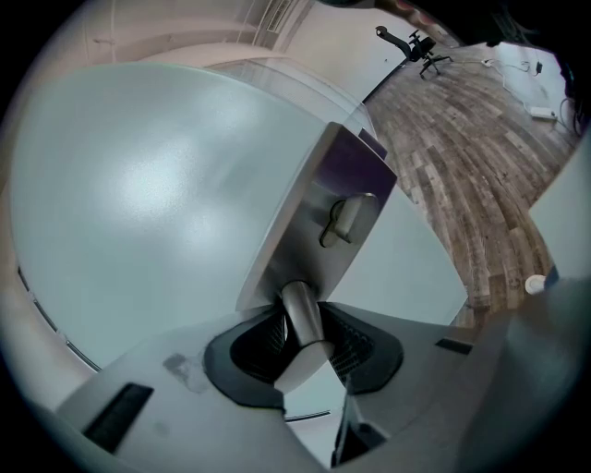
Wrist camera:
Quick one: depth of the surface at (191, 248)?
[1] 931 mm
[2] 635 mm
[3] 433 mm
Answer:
3
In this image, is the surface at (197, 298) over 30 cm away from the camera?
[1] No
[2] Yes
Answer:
2
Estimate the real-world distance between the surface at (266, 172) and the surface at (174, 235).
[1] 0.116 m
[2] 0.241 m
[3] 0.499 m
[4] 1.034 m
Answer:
3
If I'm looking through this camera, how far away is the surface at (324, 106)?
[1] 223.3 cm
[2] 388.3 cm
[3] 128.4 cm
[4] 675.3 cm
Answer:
3
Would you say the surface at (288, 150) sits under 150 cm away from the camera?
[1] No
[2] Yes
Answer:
2
